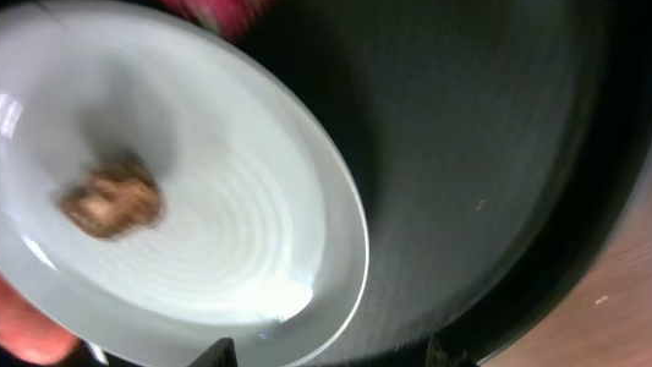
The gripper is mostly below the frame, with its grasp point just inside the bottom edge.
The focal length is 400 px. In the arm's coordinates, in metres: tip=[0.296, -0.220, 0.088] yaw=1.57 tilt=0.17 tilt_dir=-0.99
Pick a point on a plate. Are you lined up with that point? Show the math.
Plate: at (225, 255)
Going straight down, the gripper lands at: (362, 186)
Offset right in the image: about -0.068 m
Offset up in the image: about -0.044 m
Image right, in the arm's axes = (cos(yaw), sin(yaw)) = (cos(1.57), sin(1.57)) = (0.001, 1.000)
Image up, in the arm's axes = (-sin(yaw), cos(yaw)) = (-1.000, 0.001)
Move = offset right * image right + offset up * image up = -0.068 * (0.001, 1.000) + (-0.044) * (-1.000, 0.001) = (0.044, -0.068) m
Goal = tip + move = (0.296, -0.220) + (0.044, -0.068) = (0.340, -0.288) m
Length of the move = sqrt(0.044^2 + (-0.068)^2) = 0.081 m
Lined up (within 0.02 m)? 0.081 >= 0.02, so no
